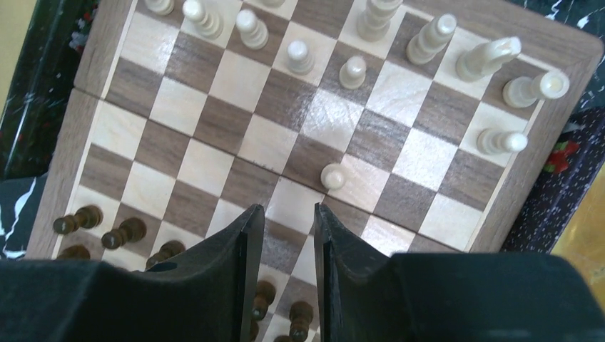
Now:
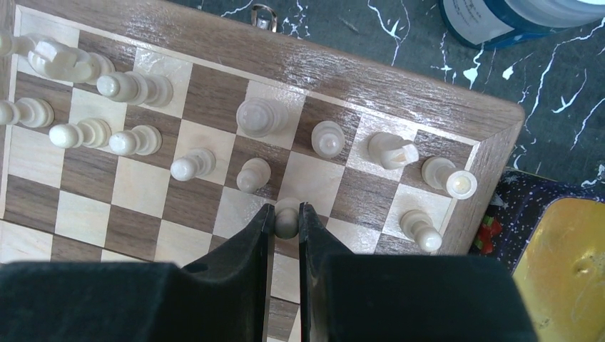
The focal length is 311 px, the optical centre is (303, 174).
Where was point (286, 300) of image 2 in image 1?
[358, 207]
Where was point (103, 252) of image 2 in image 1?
[190, 142]
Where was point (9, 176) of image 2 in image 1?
[120, 58]
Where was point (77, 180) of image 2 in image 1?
[181, 68]
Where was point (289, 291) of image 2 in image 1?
[361, 197]
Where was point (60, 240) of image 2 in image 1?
[152, 125]
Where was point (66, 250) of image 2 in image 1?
[156, 136]
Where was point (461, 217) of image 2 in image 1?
[535, 140]
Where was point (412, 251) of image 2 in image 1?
[485, 170]
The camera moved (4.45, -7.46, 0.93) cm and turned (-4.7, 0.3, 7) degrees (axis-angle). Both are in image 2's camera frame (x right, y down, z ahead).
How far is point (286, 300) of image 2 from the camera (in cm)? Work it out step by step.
Same point in image 1: (358, 207)
Lens distortion: small
Corrected for the turn = (358, 207) rotated by (4.7, -0.3, -7) degrees = (358, 175)
Disparity in y = 175 - 300 = -125 px
Pixels from centre = 175 - 174 = 1 px
Depth = (focal length * move down - pixels from centre * move ahead) / disparity = (311 * (-7.46) - 1 * 0.93) / (-125) = (-2320.06 - 0.93) / (-125) = -2320.99 / (-125) = 18.6 cm
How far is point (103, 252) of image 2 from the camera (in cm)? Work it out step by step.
Same point in image 1: (190, 142)
Lens distortion: small
Corrected for the turn = (190, 142) rotated by (4.7, -0.3, -7) degrees = (182, 130)
Disparity in y = 130 - 252 = -122 px
Pixels from centre = 130 - 174 = -44 px
Depth = (focal length * move down - pixels from centre * move ahead) / disparity = (311 * (-7.46) - (-44) * 0.93) / (-122) = (-2320.06 - (-40.92)) / (-122) = -2279.14 / (-122) = 18.7 cm
